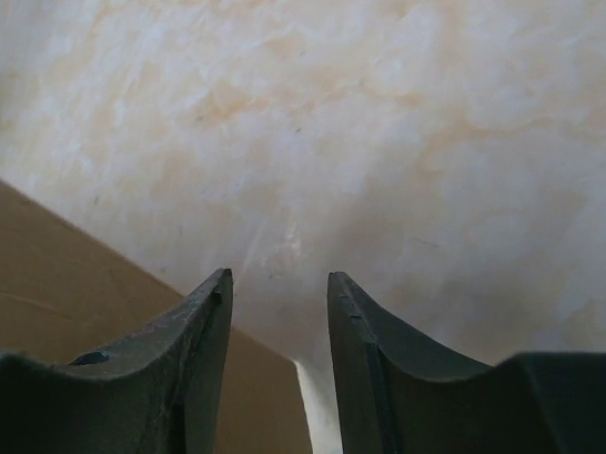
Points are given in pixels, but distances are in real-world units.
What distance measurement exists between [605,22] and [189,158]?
0.247 m

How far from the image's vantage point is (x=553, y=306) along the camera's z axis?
0.188m

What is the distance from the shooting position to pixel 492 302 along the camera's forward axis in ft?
0.656

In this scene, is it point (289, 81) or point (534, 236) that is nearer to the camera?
point (534, 236)

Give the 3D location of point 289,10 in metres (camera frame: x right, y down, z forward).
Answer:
(-0.009, -0.142, 0.285)

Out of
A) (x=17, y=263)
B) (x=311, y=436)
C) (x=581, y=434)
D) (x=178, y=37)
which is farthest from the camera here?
(x=178, y=37)

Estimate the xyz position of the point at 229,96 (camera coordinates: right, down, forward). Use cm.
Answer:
(-5.1, -9.1, 30.0)

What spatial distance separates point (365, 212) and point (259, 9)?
168 millimetres

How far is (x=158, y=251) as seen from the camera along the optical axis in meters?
0.311

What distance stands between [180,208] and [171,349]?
0.782 feet

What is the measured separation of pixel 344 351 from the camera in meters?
0.111

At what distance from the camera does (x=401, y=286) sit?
0.222m

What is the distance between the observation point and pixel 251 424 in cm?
18.7

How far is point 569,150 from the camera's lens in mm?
194

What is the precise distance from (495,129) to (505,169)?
21mm

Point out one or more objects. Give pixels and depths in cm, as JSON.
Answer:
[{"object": "cardboard", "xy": [53, 279], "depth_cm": 13.1}]

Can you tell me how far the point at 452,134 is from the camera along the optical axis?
0.220 meters

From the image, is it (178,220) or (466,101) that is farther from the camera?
(178,220)
